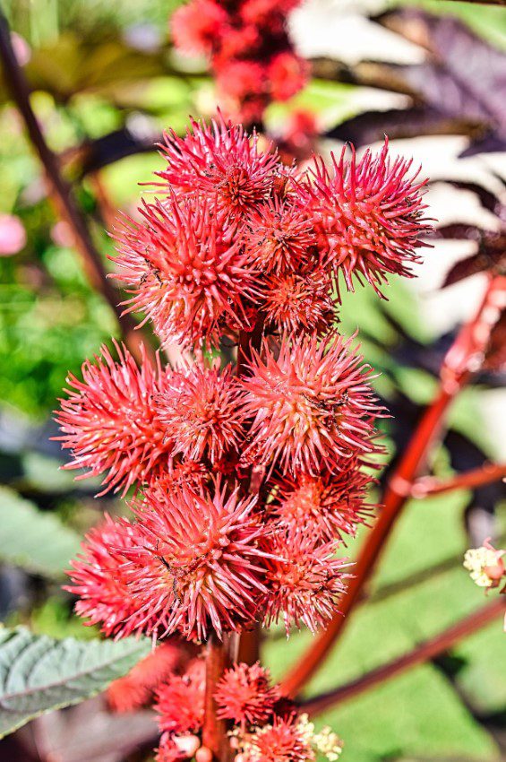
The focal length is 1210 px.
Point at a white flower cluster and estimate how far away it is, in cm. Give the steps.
Location: (321, 739)
Opposite edges: (299, 721), (339, 754)
Apparent size = √((339 − 299)² + (754 − 721)²) = 52 px
Real size ≈ 1.2 cm
Distance from the camera = focal length × real size / apparent size = 1210 × 1.2 / 52 = 27.9 cm
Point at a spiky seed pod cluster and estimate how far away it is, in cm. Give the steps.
Location: (261, 236)
Opposite edges: (115, 263), (422, 209)
Apparent size = √((422 − 115)² + (263 − 209)²) = 312 px
Real size ≈ 6.6 cm
Distance from the camera = focal length × real size / apparent size = 1210 × 6.6 / 312 = 25.6 cm
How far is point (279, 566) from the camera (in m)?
0.27
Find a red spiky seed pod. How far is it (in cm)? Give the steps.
Location: (197, 560)
Opposite edges: (184, 485), (202, 639)
Apparent size = √((202 − 184)² + (639 − 485)²) = 155 px
Real size ≈ 3.3 cm
Distance from the camera = focal length × real size / apparent size = 1210 × 3.3 / 155 = 25.8 cm
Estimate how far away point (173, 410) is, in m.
0.26
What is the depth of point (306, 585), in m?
0.26
